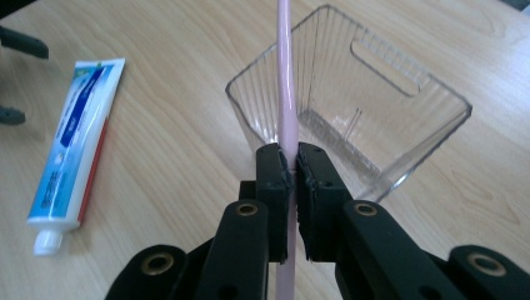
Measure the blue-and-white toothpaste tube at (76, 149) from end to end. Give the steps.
True size ≈ 20.6 cm
Edge pixels: (43, 254), (104, 62)
Apparent size = √((104 - 43)² + (254 - 62)²) = 201 px
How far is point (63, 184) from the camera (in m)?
0.232
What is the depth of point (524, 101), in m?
0.266
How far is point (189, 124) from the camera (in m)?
0.282
